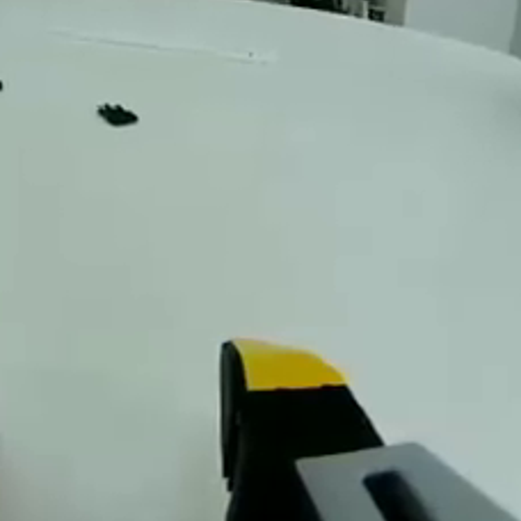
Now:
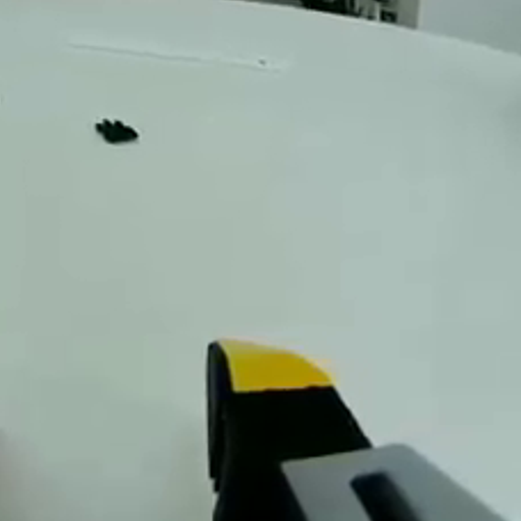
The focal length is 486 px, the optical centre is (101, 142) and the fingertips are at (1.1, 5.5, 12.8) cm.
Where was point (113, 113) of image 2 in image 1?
[113, 99]
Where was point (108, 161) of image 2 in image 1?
[108, 152]
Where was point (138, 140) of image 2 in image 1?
[138, 125]
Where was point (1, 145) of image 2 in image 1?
[1, 135]
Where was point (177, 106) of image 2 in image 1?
[175, 98]
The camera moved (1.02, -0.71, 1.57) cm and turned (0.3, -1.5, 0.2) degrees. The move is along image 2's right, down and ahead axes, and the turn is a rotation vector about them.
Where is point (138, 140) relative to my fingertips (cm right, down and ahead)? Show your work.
Same point in image 1: (138, 125)
Lens distortion: small
Without the rotation = (138, 125) rotated by (-0.3, 1.5, -0.2) degrees = (151, 127)
Shift in x = 151 - 138 = 13 px
Pixels from centre = 151 - 101 = 50 px
Depth = (focal length × move right - pixels from centre × move ahead) / shift = (486 × 1.02 - 50 × 1.57) / 13 = (495.72 - 78.5) / 13 = 417.22 / 13 = 32.1 cm
Right of the camera = (x - centre x) × depth / focal length = (138 - 101) × 32.1 / 486 = 2.4 cm
Down from the camera = (y - centre y) × depth / focal length = (140 - 142) × 32.1 / 486 = -0.1 cm
Offset = (right, down, depth) - fingertips = (2.4, -0.1, 32.1) - (1.1, 5.5, 12.8) = (1.3, -5.6, 19.3) cm
Between the fingers? no
